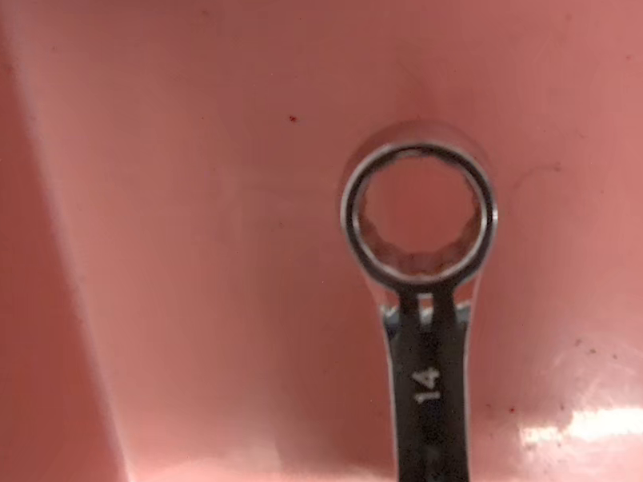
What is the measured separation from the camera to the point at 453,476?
0.081 metres

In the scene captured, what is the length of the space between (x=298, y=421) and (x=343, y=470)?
13 millimetres

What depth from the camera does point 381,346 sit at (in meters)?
0.102

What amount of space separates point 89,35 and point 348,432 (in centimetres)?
8.1

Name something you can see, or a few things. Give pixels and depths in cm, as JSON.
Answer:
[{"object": "wrench", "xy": [426, 387], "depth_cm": 8.1}]

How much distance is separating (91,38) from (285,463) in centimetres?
8.1

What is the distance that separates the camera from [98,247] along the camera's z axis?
0.111 metres

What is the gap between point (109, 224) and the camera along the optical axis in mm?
109

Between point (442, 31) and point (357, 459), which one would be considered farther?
point (357, 459)

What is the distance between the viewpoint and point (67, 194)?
0.109 metres

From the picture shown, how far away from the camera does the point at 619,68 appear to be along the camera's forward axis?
3.05 inches

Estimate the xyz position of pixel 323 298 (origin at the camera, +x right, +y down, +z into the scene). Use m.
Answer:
(0.001, 0.010, 0.102)

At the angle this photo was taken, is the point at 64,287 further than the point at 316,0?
Yes

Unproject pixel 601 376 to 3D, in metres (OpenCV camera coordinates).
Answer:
(0.052, 0.024, 0.092)

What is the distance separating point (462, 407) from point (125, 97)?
75mm

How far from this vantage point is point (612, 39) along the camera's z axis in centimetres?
7.7

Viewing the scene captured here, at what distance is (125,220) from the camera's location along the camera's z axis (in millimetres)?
108
